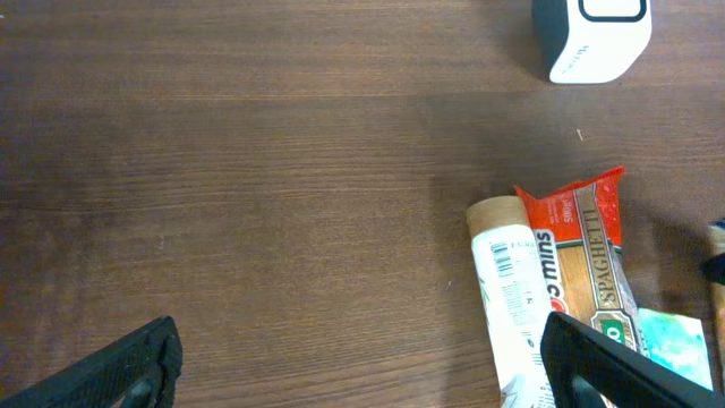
1. What's the along-axis gap between the gripper tips and the small teal packet? Report lengths in centimetres.
14.3
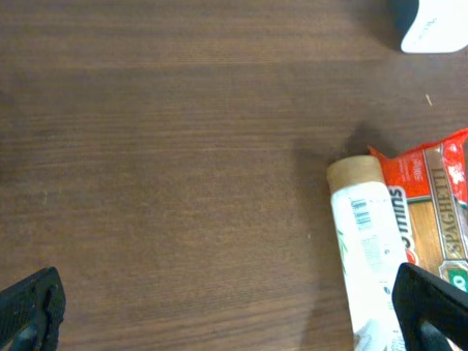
2. What's the along-axis gap between the gripper tips and the red-orange pack? Report lengths in centimetres.
19.0
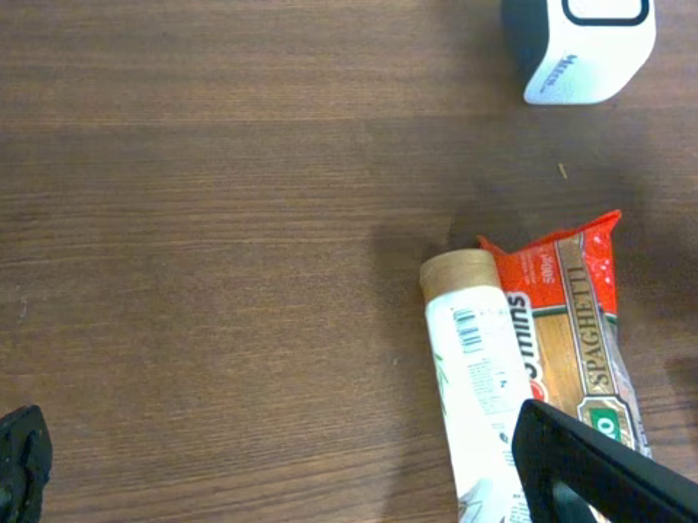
3. What's the along-axis gap between the gripper tips and the red-orange pack? Report lengths in centimetres.
19.0
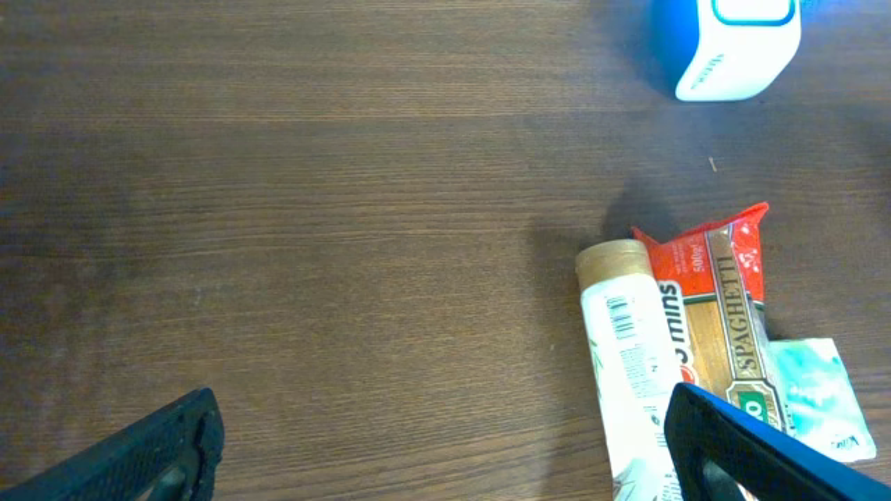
4. What's the along-axis gap between the gripper tips and the small teal packet? Report lengths in centimetres.
13.4
